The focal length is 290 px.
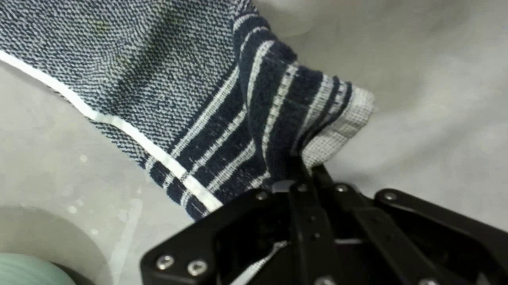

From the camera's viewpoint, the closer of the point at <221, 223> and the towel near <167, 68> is the point at <221, 223>.
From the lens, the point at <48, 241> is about 27.6cm away.
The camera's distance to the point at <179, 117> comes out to 22.0cm.
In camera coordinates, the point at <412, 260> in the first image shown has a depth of 7.6cm.
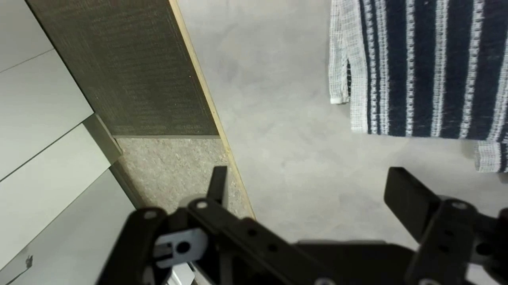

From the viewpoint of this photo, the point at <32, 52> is 147.2cm away.
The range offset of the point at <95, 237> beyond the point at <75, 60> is 26.1cm.
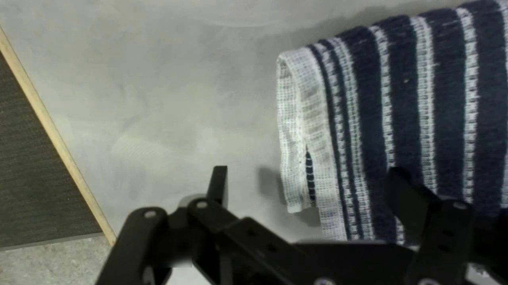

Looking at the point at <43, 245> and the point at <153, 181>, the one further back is the point at <43, 245>.
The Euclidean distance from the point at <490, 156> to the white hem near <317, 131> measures 9.4cm.
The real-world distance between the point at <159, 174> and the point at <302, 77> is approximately 12.2cm.
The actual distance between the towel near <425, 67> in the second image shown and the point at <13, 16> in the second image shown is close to 182.9cm.
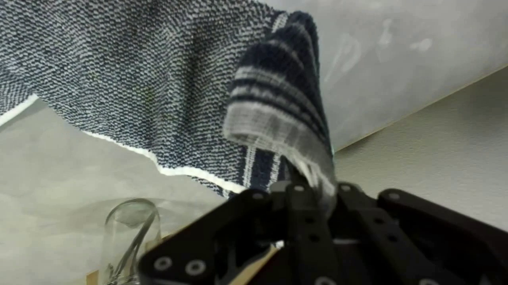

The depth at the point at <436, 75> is 45.5cm.
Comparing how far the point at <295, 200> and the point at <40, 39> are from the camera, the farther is the point at <40, 39>.
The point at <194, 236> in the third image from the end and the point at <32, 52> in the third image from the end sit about 181.6cm from each other.
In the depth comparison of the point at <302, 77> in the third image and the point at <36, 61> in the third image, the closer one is the point at <302, 77> in the third image.
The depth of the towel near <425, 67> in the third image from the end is 22.4cm.
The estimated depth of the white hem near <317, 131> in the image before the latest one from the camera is 16.3cm.
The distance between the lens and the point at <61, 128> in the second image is 159.7cm.
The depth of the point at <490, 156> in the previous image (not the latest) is 15.8cm.
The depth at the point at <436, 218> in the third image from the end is 9.9cm.
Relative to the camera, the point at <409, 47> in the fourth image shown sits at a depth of 40.3cm.
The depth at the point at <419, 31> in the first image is 20.9cm.
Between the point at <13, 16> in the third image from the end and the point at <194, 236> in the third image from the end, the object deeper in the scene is the point at <13, 16> in the third image from the end.
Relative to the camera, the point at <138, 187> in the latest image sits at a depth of 42.8cm.
